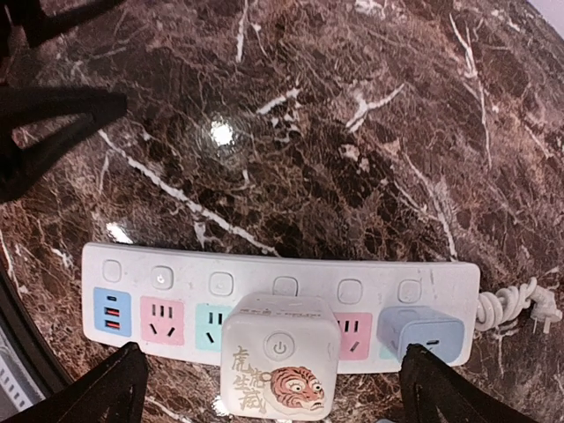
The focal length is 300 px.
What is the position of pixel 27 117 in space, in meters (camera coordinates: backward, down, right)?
(-0.086, -0.036, -0.095)

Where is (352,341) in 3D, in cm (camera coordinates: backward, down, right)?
(-18.3, 8.5, 5.2)

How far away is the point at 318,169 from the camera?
0.741ft

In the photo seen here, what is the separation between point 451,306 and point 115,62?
0.360m

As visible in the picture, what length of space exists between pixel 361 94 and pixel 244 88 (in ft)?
0.319

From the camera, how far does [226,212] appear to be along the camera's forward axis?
0.742 feet

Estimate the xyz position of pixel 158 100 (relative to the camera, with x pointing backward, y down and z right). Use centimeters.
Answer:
(-23.8, -9.7, -10.1)

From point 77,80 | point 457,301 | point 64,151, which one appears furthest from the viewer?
point 77,80

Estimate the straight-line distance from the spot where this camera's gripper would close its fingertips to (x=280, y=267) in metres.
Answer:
0.098

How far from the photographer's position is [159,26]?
0.248 metres

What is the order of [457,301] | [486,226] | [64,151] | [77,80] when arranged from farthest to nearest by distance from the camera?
[77,80], [486,226], [457,301], [64,151]

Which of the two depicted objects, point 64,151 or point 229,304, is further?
point 229,304

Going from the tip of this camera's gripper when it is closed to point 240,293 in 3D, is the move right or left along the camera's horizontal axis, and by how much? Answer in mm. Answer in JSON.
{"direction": "left", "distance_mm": 22}

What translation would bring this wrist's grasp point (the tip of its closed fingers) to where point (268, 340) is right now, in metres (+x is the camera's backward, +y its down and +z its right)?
(-0.035, 0.006, -0.003)

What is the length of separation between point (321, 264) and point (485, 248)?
0.497ft

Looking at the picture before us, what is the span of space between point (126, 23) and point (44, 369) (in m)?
0.372

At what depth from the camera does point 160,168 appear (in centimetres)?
23.2

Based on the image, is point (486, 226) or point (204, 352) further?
point (486, 226)

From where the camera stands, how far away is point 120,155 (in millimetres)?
235

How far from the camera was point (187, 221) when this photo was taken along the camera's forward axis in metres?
0.227

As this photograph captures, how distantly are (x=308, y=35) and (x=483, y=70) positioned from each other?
7.02 inches

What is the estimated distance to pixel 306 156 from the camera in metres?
0.227

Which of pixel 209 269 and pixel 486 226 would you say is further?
pixel 486 226

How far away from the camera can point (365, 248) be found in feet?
0.717

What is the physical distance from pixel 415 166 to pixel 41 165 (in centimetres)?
25.1

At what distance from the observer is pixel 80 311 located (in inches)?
8.81

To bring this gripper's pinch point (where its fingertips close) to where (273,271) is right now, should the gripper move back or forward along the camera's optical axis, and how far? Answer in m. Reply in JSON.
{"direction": "forward", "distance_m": 0.097}
